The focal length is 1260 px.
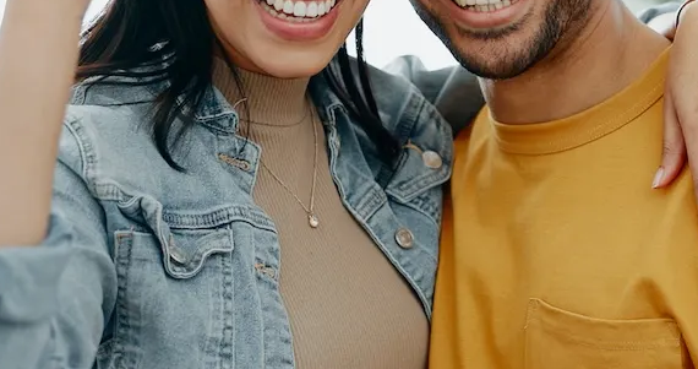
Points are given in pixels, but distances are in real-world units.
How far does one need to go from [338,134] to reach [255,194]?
16 cm

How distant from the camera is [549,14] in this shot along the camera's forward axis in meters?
1.35

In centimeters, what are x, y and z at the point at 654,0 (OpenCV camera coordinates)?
(78, -47, 314)

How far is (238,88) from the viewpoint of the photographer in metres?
1.33

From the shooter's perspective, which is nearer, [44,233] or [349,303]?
[44,233]

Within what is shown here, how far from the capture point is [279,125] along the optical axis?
1.34m

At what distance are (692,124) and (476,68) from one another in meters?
0.25

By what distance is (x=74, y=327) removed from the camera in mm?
998

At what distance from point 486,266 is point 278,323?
26 centimetres

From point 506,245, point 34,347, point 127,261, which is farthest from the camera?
point 506,245

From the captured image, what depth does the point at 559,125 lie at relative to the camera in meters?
1.35

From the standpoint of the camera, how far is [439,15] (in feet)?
4.46

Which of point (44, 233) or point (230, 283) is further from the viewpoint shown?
point (230, 283)

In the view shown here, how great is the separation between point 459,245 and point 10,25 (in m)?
0.59

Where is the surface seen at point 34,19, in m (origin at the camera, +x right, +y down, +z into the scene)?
(-0.23, -0.12, 0.95)

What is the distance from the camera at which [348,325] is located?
125cm

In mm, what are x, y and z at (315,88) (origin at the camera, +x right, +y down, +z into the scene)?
(-37, -108, 1429)

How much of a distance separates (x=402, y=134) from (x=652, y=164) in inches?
12.4

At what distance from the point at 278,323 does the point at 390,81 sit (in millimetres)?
420

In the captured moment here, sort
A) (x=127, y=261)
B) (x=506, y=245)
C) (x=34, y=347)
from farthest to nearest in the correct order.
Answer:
(x=506, y=245)
(x=127, y=261)
(x=34, y=347)

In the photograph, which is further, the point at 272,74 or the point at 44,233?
the point at 272,74

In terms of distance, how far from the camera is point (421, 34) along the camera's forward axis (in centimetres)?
301

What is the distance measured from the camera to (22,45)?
947 millimetres
